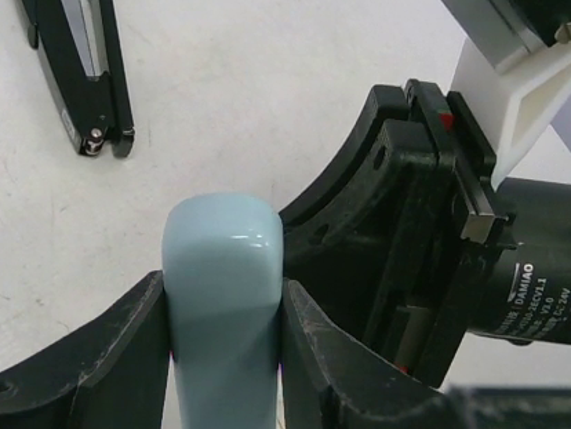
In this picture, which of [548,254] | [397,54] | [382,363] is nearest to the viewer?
[382,363]

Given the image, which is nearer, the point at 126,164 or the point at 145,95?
the point at 126,164

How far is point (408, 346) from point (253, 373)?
0.067 metres

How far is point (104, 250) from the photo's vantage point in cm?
32.3

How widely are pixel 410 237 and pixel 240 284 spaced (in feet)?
0.213

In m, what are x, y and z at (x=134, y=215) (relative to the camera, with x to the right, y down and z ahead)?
(-0.097, 0.001, 0.341)

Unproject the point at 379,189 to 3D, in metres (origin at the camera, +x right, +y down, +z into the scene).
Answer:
(0.027, -0.007, 0.160)

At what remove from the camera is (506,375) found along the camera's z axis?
1.501 feet

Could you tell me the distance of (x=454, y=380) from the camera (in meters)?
0.428

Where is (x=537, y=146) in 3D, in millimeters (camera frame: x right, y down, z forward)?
(270, -72, 605)

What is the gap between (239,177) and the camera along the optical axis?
15.46 inches

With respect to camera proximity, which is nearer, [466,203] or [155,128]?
[466,203]

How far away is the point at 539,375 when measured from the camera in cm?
47.9

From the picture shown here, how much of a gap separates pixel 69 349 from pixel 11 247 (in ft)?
0.786

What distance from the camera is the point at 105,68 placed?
0.340 metres

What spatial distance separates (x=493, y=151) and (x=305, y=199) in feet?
0.235

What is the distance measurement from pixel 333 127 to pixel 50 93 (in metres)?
0.225

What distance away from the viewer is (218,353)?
0.429 feet

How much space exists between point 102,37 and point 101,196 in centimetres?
10.4

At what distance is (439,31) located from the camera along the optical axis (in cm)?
59.2

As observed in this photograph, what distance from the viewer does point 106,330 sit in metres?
0.098

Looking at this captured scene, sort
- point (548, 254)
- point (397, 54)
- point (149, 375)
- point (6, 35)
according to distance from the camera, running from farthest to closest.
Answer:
point (397, 54)
point (6, 35)
point (548, 254)
point (149, 375)
